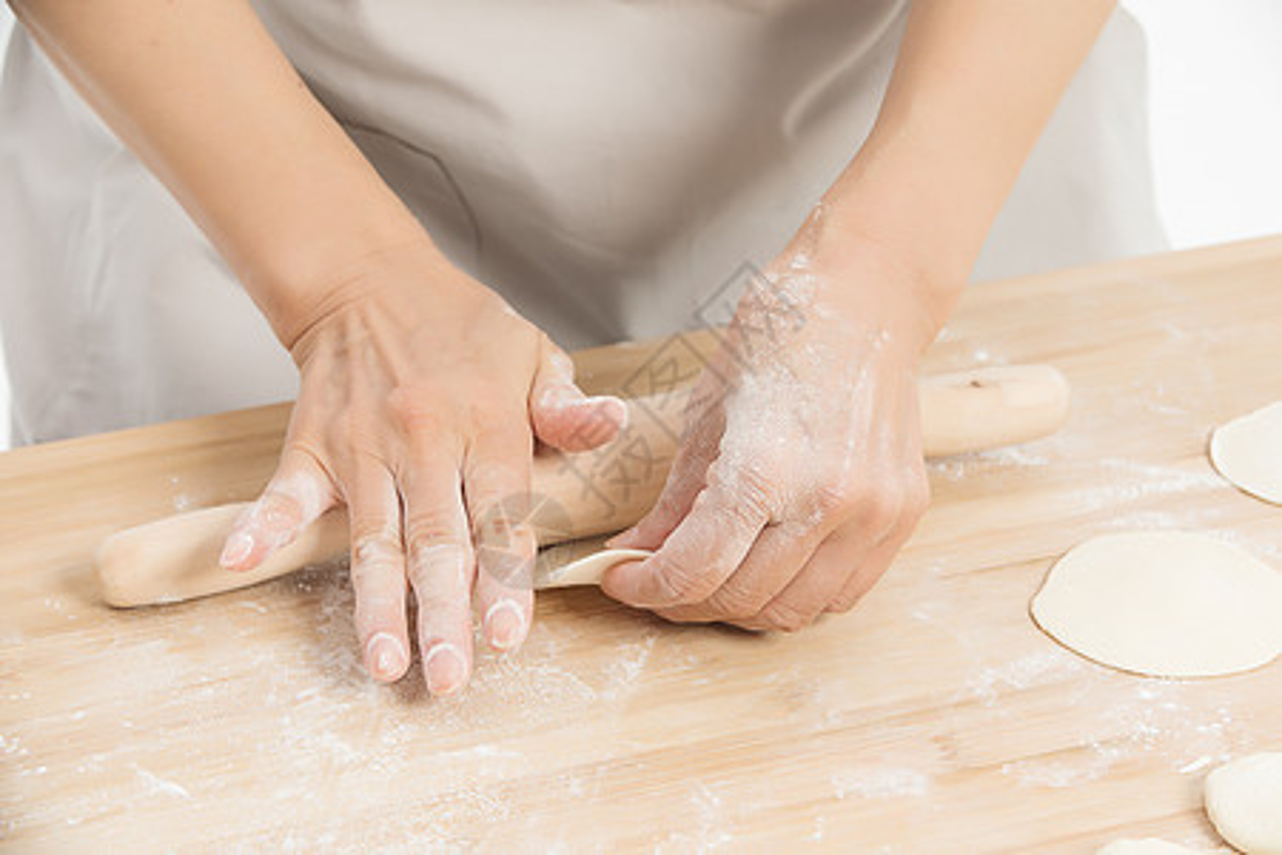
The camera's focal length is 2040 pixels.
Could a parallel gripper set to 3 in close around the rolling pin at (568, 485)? yes
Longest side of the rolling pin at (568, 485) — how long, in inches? 13.5 in
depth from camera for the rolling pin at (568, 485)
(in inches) 27.8 in
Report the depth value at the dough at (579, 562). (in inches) 26.1 in
